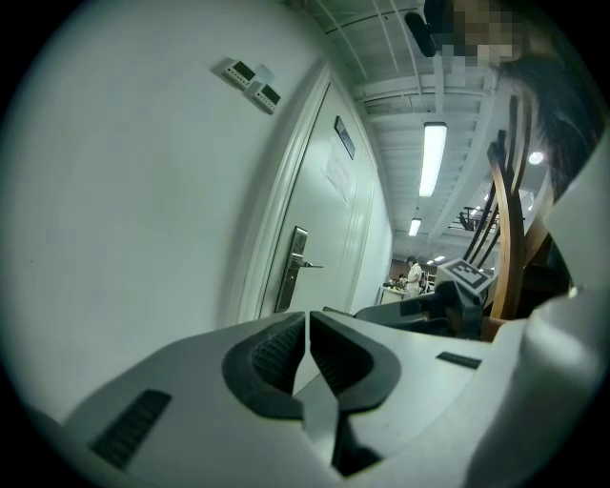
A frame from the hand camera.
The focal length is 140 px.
range the spot at pixel column 325, row 188 to the handle near column 311, row 266: 37.2cm
the spot at pixel column 433, row 197/the handle near column 311, row 266 farther from lens: the spot at pixel column 433, row 197
distant one of the spot at pixel column 400, row 244, the spot at pixel column 212, row 202: the spot at pixel column 400, row 244
foreground pick, the spot at pixel column 274, row 282 vs the spot at pixel column 325, row 188: the spot at pixel column 274, row 282
closest between the spot at pixel column 260, row 112 and the spot at pixel column 429, row 215: the spot at pixel column 260, row 112
